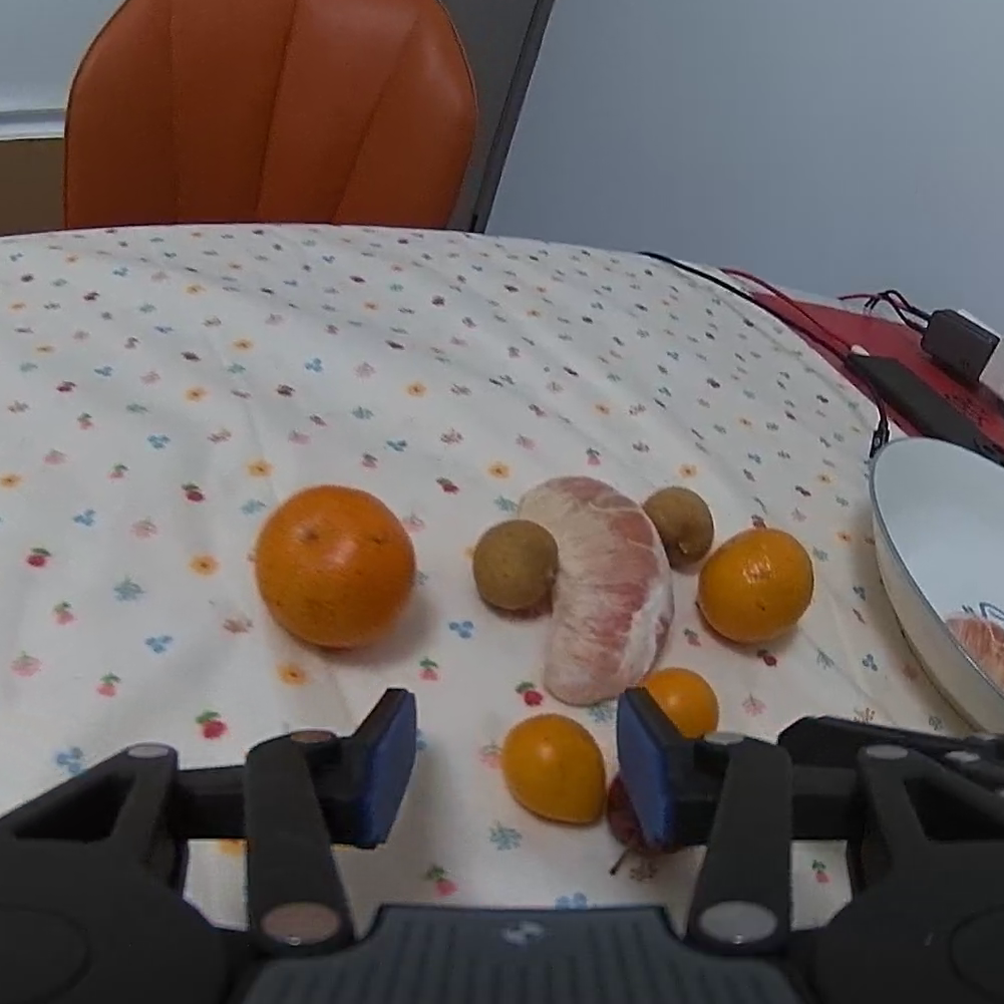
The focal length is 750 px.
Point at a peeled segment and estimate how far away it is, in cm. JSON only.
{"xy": [616, 589], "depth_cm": 22.3}
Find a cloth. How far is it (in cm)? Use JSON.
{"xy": [8, 471], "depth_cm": 20.6}
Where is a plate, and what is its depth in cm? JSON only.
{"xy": [967, 540], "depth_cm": 32.7}
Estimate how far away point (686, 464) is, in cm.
31.7
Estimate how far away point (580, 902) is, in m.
0.160
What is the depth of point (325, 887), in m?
0.066
